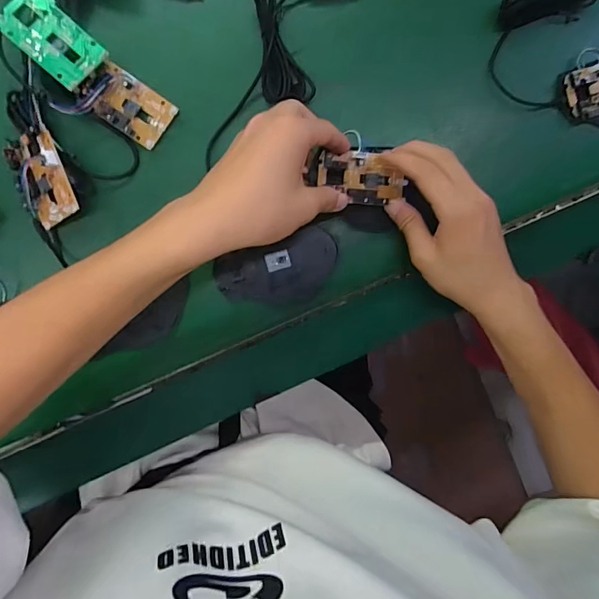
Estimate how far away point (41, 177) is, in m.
0.336
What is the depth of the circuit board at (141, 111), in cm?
36.0
